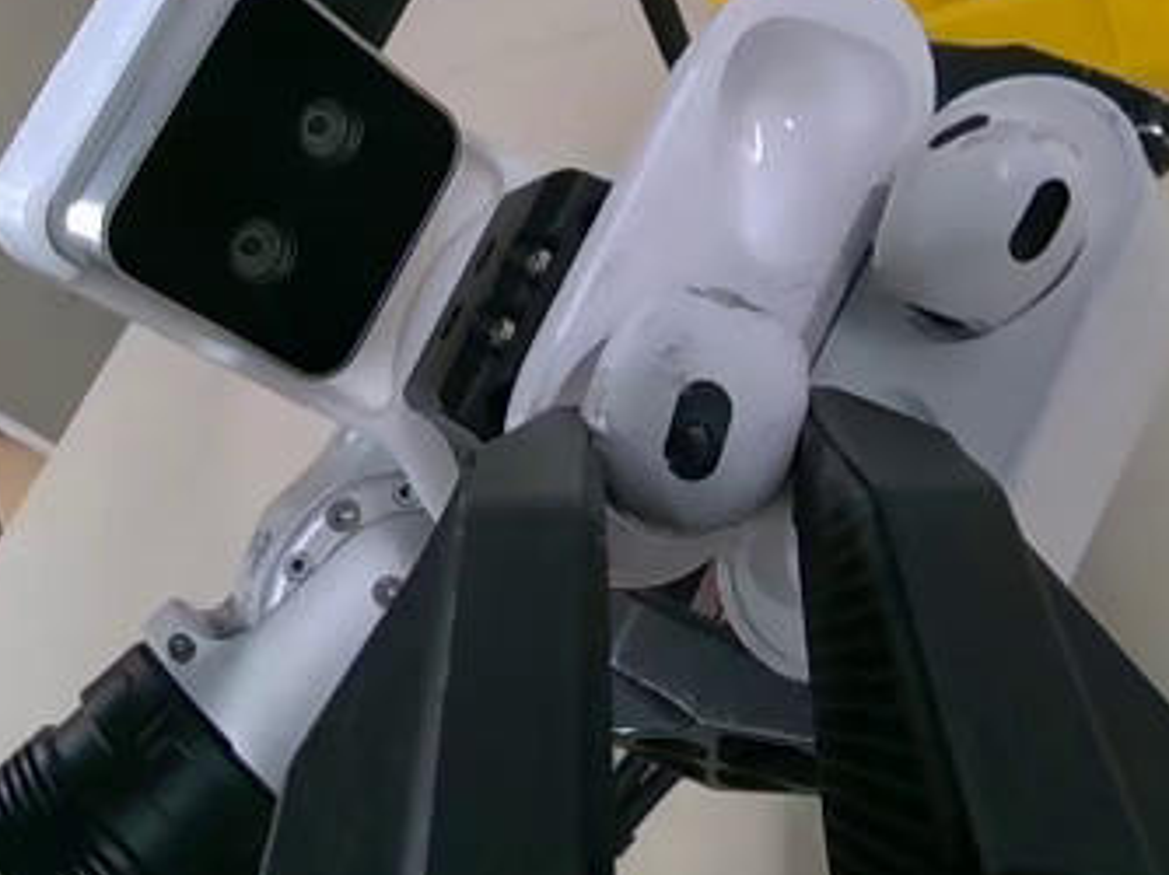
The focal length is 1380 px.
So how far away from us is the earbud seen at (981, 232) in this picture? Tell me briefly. The earbud seen at (981, 232) has a depth from the camera of 117 mm.
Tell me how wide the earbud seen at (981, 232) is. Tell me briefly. The physical width of the earbud seen at (981, 232) comes out to 16 mm.
